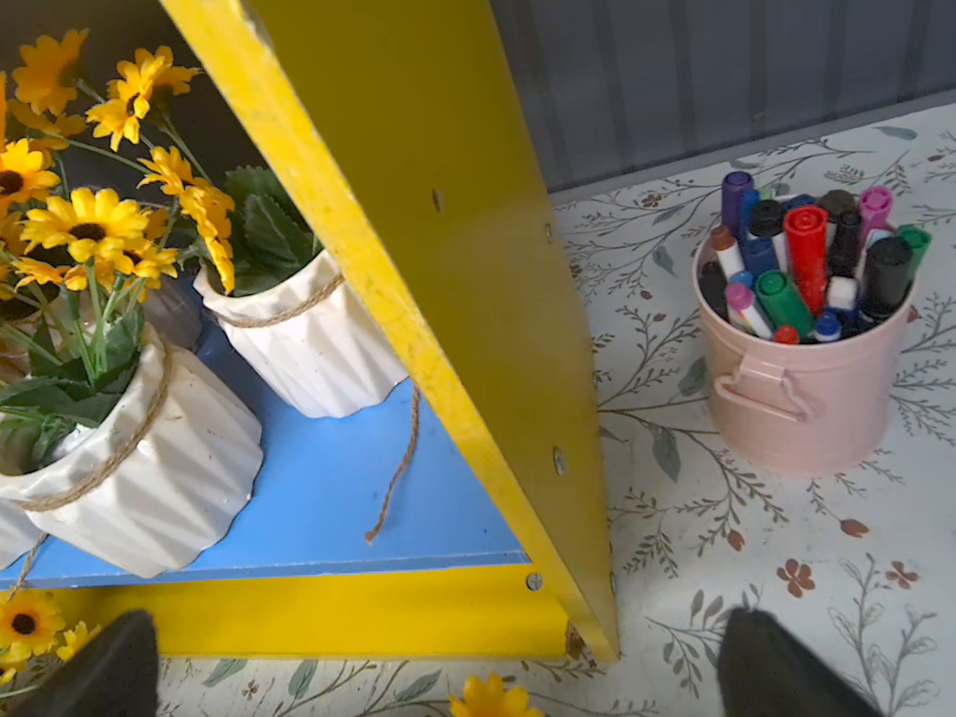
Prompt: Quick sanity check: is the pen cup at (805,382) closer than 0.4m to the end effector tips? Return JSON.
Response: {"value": true}

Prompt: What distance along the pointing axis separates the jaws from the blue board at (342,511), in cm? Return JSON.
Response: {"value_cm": 13.7}

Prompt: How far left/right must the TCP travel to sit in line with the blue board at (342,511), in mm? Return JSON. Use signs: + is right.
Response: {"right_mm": -50}

